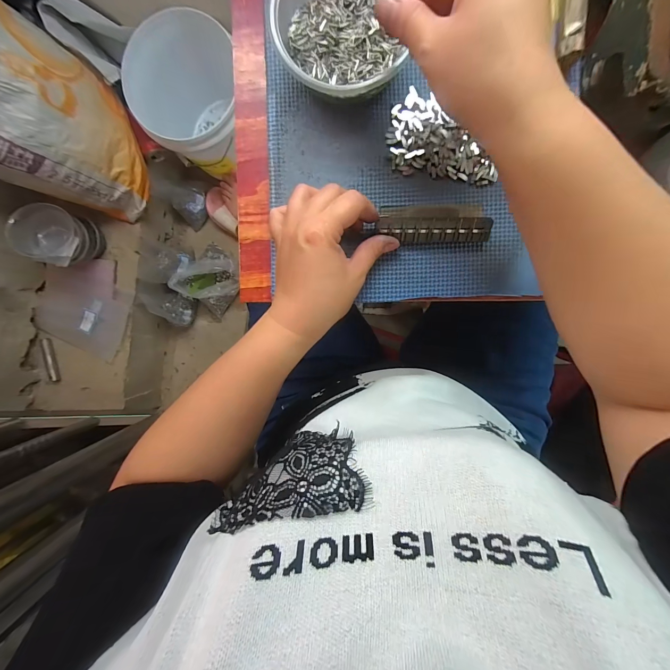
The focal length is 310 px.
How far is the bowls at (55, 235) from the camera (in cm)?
71.6
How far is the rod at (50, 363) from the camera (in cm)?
83.0
